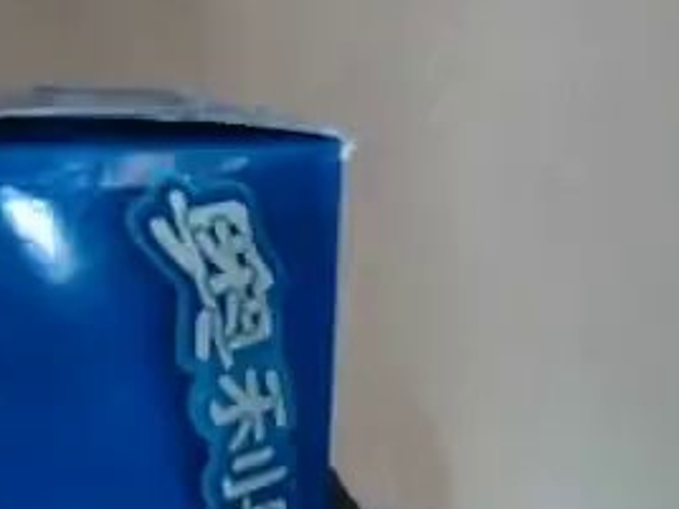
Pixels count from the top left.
the point at (411, 482) vs the point at (143, 452) nearer: The point at (143, 452)
the point at (497, 51) vs the point at (621, 368) nearer: The point at (497, 51)
the point at (497, 287) vs the point at (46, 312) nearer: The point at (46, 312)
